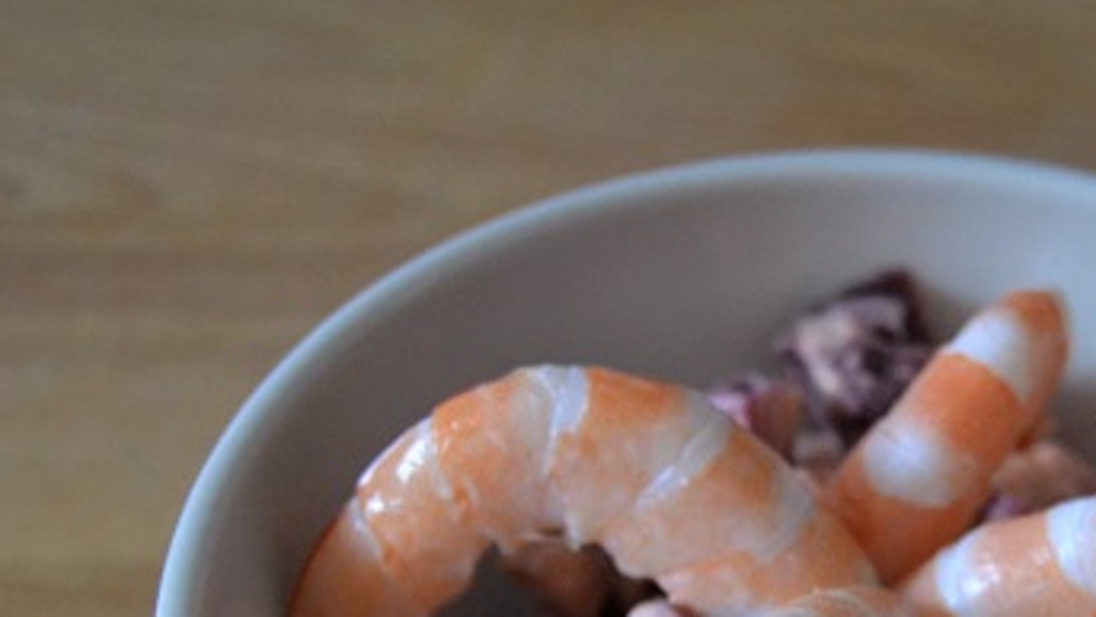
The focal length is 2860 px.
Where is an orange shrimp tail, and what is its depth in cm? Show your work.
Location: (950, 433)
Opposite edges: (864, 548), (1056, 295)
Apparent span = √((1056 - 864)² + (548 - 295)²) = 318 px
Real span ≈ 3.1 cm
Distance from the camera = focal length · real span / apparent span = 2860 · 3.1 / 318 = 27.9 cm
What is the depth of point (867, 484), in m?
0.28
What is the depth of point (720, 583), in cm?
26.0
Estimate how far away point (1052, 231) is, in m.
0.30
